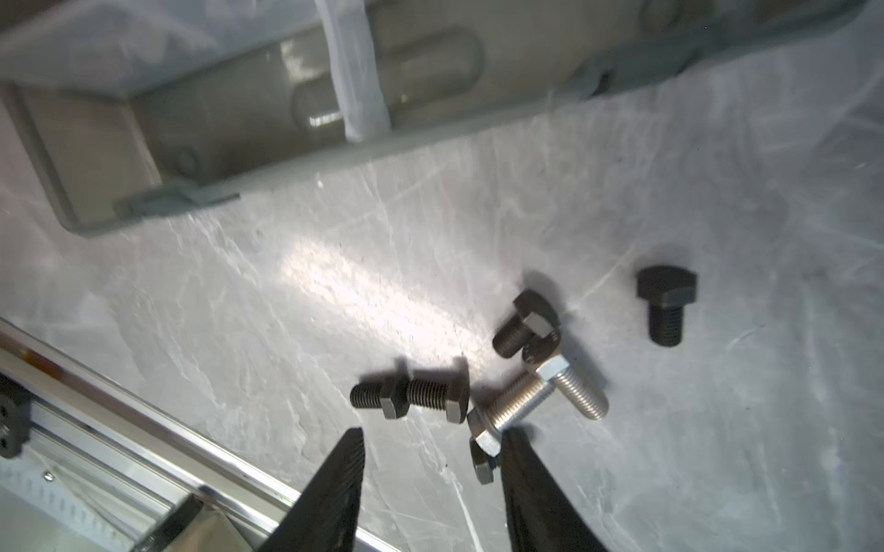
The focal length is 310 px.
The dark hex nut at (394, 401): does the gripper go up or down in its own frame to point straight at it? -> down
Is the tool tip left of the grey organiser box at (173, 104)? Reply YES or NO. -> NO
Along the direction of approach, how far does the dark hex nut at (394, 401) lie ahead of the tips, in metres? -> approximately 0.061 metres
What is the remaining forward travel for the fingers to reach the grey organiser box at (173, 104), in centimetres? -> approximately 12.8 centimetres
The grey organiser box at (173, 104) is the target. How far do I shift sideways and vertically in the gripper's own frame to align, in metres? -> 0.138 metres left; 0.086 metres up
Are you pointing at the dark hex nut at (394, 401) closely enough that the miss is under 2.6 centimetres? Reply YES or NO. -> NO
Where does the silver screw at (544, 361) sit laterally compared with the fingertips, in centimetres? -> 5.5 centimetres right
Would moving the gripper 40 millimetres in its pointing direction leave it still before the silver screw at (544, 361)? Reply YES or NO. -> YES
